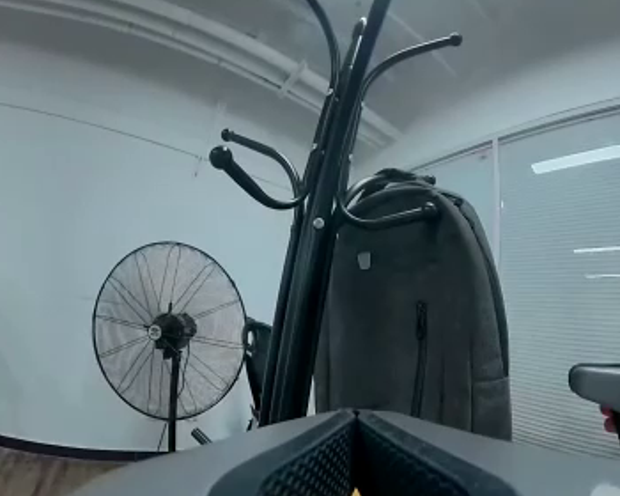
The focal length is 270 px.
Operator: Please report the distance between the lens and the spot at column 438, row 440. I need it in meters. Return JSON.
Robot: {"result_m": 0.067}
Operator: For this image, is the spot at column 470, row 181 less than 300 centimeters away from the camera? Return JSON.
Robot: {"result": true}
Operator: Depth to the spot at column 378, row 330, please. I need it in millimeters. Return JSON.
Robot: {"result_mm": 312}
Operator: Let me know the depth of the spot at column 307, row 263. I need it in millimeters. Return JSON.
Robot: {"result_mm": 281}
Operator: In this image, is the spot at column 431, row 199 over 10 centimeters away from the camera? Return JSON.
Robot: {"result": true}
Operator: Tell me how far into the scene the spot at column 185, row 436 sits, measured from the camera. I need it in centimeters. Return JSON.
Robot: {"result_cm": 147.6}
